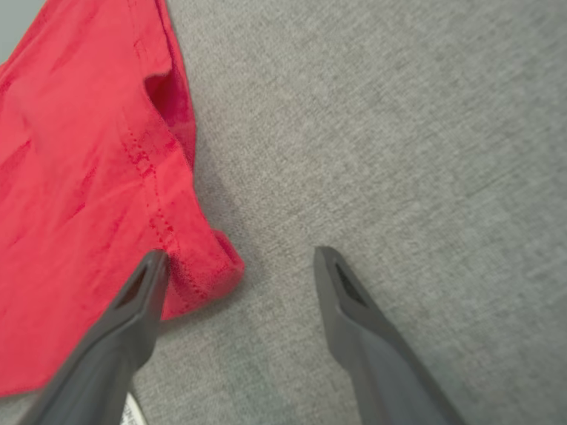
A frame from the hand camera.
Is the surface at (91, 223) nearer the camera than the surface at (497, 115) is?
No

In this photo, does the surface at (168, 266) lie less than 6cm from the point the shot was taken from?
No

What's the straight distance from the surface at (373, 392) over to the surface at (168, 266) in cm? Leave out the unit.
6.2

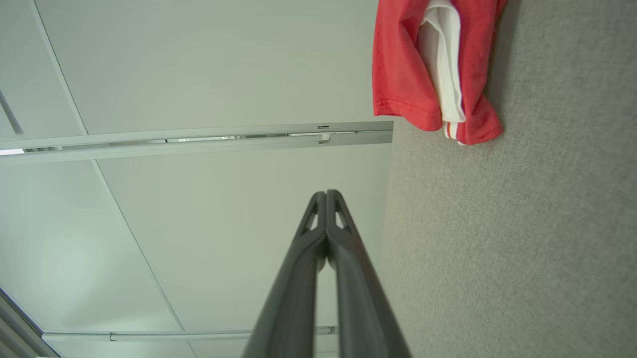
Is the surface at (299, 155) nearer the camera than the surface at (527, 46) is?
No

In this photo, does the surface at (335, 157) lie less than 43cm from the point the shot was taken from?
No

What's the straight distance from the surface at (172, 53) over to the surface at (299, 155) in cm? Leave out the unit.
37.5

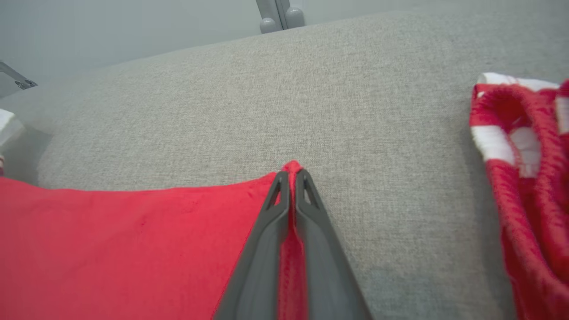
Is the surface at (482, 21) nearer the camera than the surface at (412, 234) is?
No

In this photo, does the surface at (409, 50) lie less than 6.6cm from the point the shot was taken from?
No

What's the straight distance from the surface at (172, 26) over to the surface at (103, 77) in cm? Leave out the unit.
32.2

